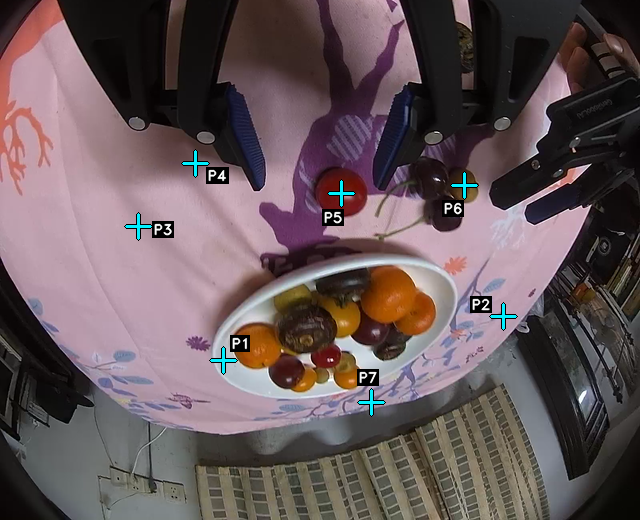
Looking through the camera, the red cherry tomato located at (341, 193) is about 13.7 cm away.
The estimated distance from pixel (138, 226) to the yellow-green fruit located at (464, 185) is 22.7 cm.
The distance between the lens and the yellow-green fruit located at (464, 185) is 15.5 cm.
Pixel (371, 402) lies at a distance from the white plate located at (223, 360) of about 39.8 cm.
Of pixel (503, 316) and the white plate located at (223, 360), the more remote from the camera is pixel (503, 316).
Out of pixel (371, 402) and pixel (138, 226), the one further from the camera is pixel (371, 402).
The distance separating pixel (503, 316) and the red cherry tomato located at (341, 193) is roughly 48.4 cm.
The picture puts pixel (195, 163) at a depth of 12.2 cm.
